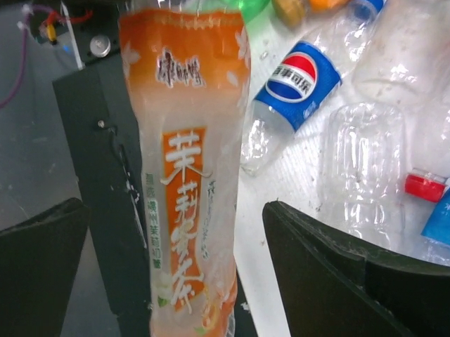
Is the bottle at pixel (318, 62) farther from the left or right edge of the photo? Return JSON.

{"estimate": "left"}

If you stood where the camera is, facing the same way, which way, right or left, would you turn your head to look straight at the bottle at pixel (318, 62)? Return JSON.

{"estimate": "right"}

